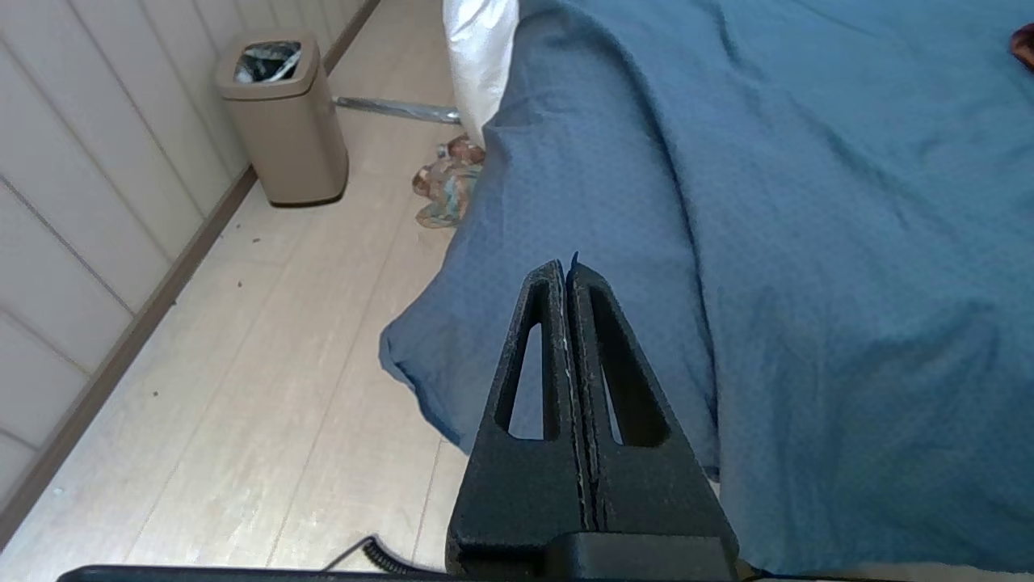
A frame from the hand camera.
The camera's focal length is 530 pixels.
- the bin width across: 21.5cm
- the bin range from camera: 109.7cm
